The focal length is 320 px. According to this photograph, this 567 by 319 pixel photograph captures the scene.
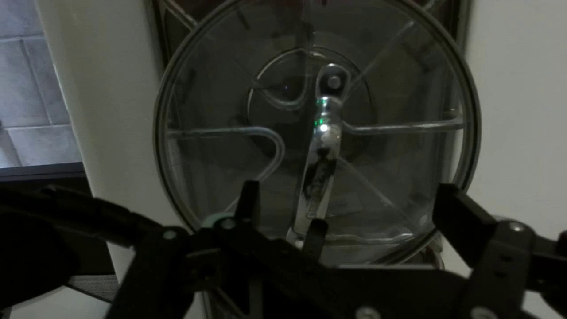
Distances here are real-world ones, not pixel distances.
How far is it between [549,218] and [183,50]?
31.3cm

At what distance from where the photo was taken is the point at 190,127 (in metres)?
0.252

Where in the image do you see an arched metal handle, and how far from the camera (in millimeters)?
(320, 177), 166 millimeters

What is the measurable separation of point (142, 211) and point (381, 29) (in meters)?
0.233

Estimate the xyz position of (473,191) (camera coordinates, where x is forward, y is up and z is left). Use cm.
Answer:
(26.6, -2.5, -15.3)

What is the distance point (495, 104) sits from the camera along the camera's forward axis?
0.240 m

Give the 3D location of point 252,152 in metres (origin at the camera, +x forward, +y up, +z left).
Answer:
(0.249, 0.007, 0.025)

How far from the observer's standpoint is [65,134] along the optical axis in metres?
1.240

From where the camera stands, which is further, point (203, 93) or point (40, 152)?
point (40, 152)

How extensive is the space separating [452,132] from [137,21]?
0.241 metres

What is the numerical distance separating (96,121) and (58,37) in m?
0.061

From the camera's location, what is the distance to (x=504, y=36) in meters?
0.222

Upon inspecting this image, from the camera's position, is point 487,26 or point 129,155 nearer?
point 487,26

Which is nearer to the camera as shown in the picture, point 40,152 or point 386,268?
point 386,268

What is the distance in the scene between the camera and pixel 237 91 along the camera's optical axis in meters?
0.245

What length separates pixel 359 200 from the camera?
0.901ft

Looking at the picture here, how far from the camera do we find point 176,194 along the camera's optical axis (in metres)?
0.233

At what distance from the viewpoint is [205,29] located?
182mm
